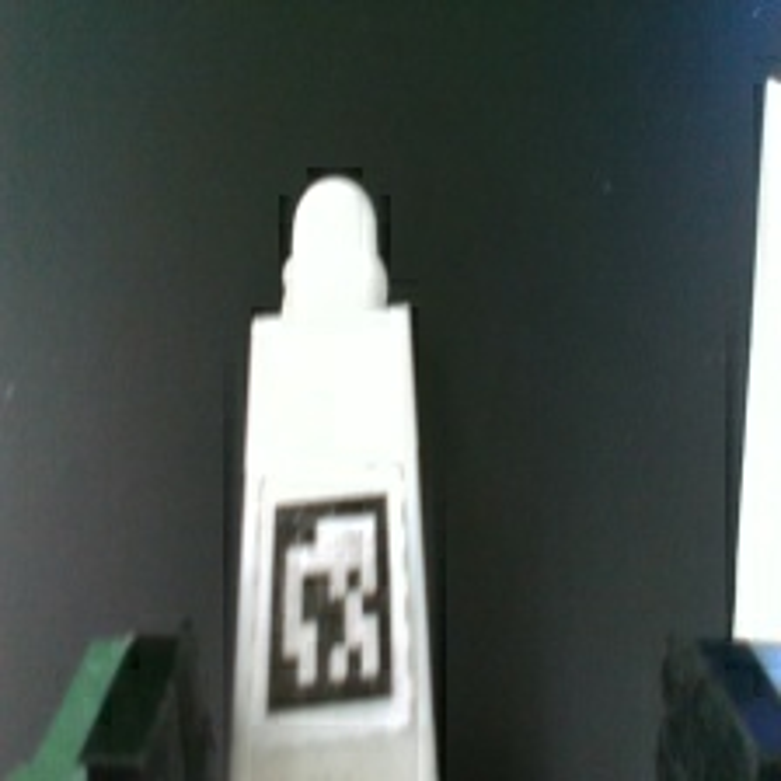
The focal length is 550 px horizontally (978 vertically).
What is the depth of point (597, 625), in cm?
12.2
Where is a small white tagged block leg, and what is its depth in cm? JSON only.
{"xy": [336, 678], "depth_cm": 8.6}
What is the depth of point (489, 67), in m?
0.180
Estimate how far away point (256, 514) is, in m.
0.096
